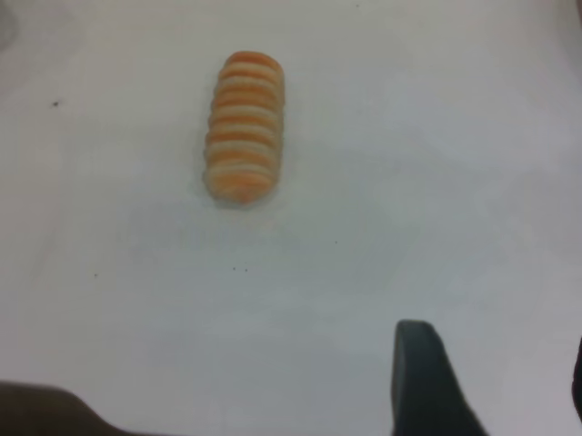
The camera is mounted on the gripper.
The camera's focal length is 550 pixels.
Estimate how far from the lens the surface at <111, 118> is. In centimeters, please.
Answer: 50.8 cm
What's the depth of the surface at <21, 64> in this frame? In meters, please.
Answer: 0.528 m
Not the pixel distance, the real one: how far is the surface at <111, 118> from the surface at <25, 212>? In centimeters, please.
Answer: 11.3 cm
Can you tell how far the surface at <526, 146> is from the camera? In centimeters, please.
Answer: 52.2 cm
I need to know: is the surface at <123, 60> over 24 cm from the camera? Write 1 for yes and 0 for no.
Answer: 1
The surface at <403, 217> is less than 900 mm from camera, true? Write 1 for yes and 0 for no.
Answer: 1
